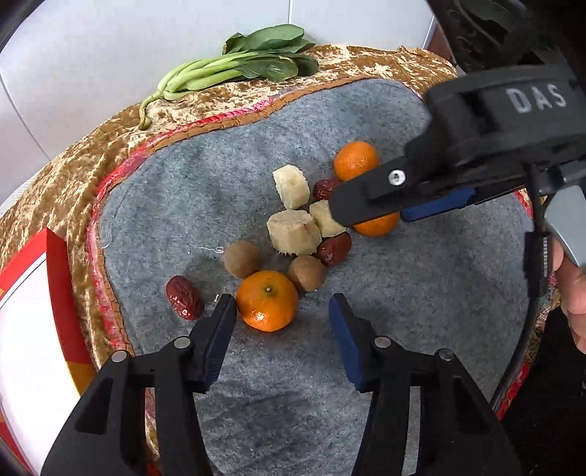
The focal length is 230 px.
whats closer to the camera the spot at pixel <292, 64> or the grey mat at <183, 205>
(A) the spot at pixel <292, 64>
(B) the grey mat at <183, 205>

(B) the grey mat at <183, 205>

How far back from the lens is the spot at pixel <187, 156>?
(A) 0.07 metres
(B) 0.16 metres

(B) 0.16 metres

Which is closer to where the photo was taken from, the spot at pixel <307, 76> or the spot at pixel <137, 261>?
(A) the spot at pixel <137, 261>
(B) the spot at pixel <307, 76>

(A) the spot at pixel <137, 261>

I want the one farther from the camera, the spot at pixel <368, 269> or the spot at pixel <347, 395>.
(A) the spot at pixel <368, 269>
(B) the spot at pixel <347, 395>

(A) the spot at pixel <368, 269>

